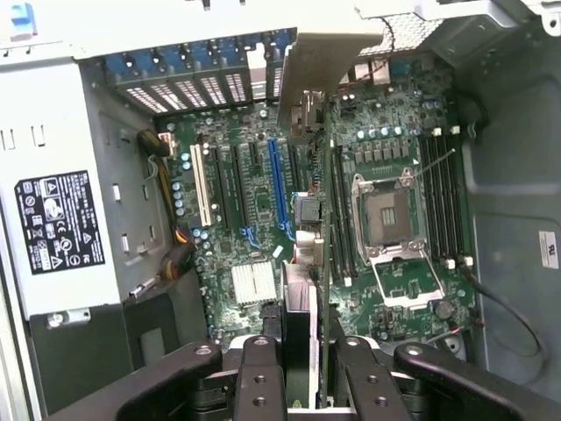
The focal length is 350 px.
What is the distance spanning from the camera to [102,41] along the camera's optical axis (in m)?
0.22

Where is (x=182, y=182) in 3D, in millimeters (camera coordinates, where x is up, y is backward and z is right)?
(34, -373, -105)

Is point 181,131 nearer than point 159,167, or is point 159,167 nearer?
point 159,167

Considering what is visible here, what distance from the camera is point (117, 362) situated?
23.6 cm

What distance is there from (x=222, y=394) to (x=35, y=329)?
20.5 cm

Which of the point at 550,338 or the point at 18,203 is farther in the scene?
the point at 550,338

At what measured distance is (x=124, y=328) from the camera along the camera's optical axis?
23.5cm

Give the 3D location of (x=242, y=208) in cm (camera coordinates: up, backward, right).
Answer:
(0.7, -37.1, -4.0)

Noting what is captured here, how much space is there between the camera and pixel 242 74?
0.919 ft

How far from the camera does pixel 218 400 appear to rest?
9.8cm

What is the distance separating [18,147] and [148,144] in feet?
0.32

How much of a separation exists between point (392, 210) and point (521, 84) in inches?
6.38

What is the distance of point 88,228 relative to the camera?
0.23 meters

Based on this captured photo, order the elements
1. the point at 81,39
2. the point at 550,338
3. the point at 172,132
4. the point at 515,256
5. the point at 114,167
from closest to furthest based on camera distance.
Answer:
1. the point at 81,39
2. the point at 114,167
3. the point at 550,338
4. the point at 515,256
5. the point at 172,132

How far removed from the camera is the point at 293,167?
369 millimetres

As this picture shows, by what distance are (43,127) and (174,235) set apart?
6.40 inches

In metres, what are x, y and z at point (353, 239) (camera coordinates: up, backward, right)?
(-0.028, -0.382, 0.082)

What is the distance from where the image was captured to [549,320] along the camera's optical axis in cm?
29.1

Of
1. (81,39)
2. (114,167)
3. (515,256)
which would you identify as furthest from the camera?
(515,256)

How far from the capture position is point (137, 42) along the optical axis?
0.22 meters

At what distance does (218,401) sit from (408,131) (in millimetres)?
353

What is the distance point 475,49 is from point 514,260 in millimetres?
195
